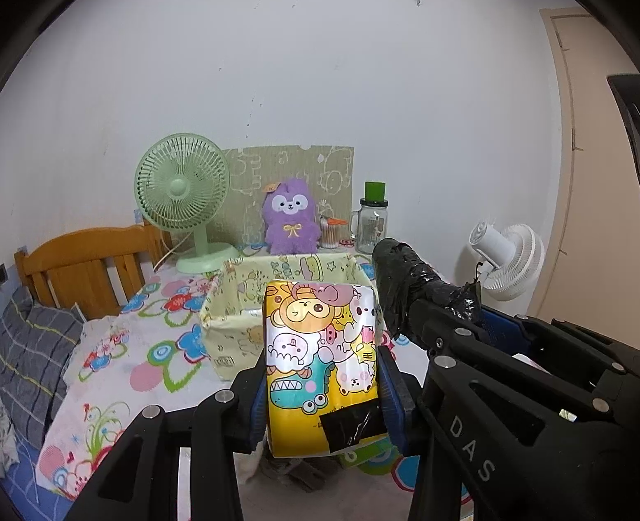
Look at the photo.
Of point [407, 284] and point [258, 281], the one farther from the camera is point [258, 281].
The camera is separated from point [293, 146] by 0.66 m.
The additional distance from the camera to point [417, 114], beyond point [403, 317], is 0.52 m.
